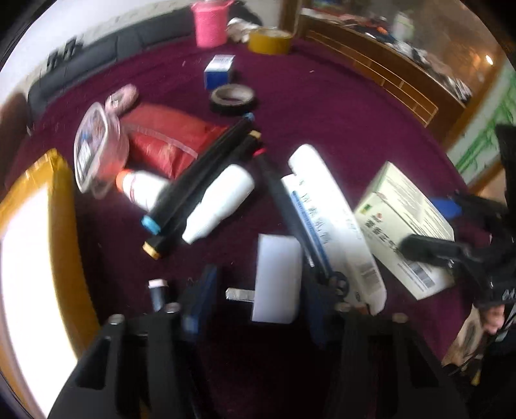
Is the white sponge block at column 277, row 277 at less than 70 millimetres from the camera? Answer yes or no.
No
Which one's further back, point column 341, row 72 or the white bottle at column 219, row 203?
Point column 341, row 72
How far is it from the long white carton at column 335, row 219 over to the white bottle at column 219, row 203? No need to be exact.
82 millimetres
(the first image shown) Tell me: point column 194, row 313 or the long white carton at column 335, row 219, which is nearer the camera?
Point column 194, row 313
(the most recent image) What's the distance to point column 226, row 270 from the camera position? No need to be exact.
137 millimetres
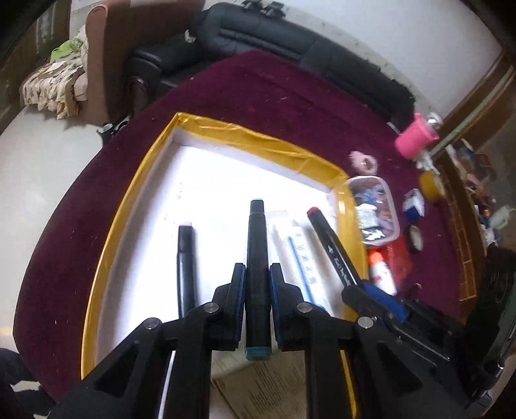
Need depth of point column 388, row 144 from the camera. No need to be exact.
465 millimetres
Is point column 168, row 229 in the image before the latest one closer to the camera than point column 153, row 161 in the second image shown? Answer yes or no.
Yes
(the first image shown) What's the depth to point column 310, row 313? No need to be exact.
80 millimetres
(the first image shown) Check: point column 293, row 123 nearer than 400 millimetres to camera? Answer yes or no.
Yes
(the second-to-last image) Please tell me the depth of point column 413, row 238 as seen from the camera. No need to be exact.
99 millimetres
